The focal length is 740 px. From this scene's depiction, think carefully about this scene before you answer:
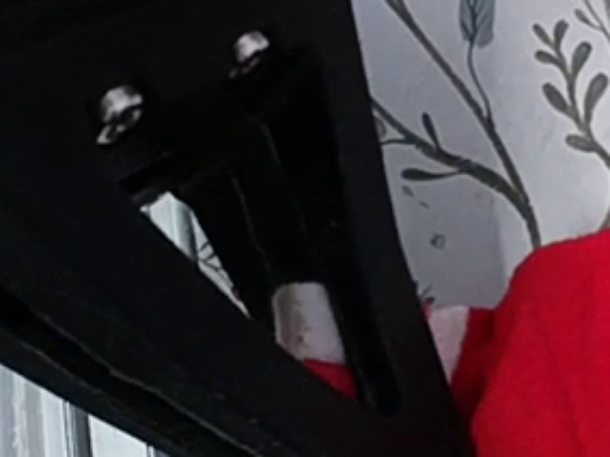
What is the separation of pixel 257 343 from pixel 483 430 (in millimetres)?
39

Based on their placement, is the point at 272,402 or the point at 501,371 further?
the point at 501,371

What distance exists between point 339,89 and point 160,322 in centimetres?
4.0

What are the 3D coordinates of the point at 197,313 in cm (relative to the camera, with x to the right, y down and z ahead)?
(-1.1, 0.9, 7.4)

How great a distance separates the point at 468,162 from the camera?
5.00 inches

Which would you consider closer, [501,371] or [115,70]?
[115,70]

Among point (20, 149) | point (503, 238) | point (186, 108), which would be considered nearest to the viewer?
point (20, 149)

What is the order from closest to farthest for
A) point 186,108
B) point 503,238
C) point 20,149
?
point 20,149, point 186,108, point 503,238

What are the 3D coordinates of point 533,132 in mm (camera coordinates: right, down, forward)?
(39, -17, 121)

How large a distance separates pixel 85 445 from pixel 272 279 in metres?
0.09

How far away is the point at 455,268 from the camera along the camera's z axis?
0.12 m

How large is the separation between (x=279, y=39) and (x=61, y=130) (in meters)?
0.03

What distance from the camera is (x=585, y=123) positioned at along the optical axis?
0.377 ft

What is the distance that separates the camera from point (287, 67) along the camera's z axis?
94 millimetres

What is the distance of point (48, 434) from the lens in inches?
6.91

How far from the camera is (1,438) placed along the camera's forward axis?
188 millimetres

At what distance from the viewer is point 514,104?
0.410ft

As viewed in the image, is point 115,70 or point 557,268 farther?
point 557,268

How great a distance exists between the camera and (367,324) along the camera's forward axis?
3.69 inches

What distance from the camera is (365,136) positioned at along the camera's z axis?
0.314ft

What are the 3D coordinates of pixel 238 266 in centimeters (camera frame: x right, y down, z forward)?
(-1.0, 0.6, 11.1)
